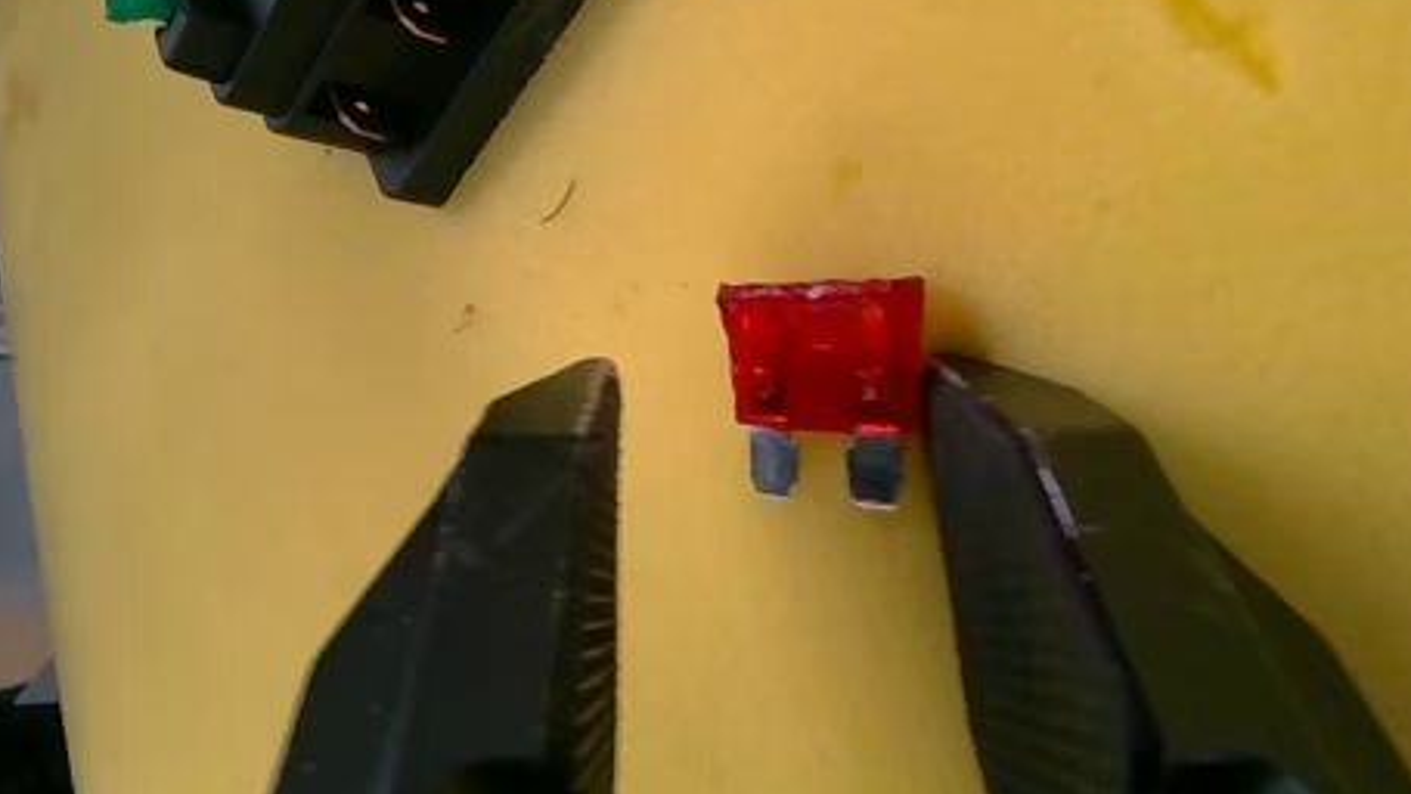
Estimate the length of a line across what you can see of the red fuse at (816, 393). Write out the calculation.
Physical span ≈ 1.4 cm
Opposite edges: (736, 393), (919, 393)
Span in the image = 919 − 736 = 183 px
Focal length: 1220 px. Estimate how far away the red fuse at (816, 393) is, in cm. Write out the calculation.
Depth = focal length × physical span / span in the image = 1220 × 1.4 / 183 = 9.3 cm
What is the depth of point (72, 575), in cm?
23.3
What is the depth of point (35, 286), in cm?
26.1
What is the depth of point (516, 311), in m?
0.14
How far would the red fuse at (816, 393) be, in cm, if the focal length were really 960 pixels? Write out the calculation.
Depth = focal length × physical span / span in the image = 960 × 1.4 / 183 = 7.3 cm
